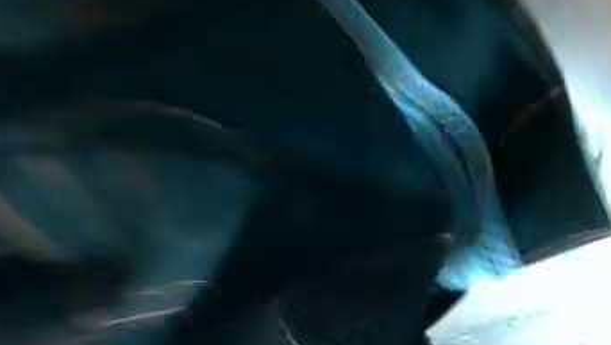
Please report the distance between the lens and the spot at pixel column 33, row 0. roughly 11.1 cm
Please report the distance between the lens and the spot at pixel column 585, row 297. roughly 13.3 cm
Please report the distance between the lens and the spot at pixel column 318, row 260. roughly 13.4 cm
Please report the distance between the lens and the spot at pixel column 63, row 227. roughly 13.8 cm
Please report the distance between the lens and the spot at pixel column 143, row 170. roughly 12.8 cm
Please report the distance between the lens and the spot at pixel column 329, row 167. roughly 12.2 cm
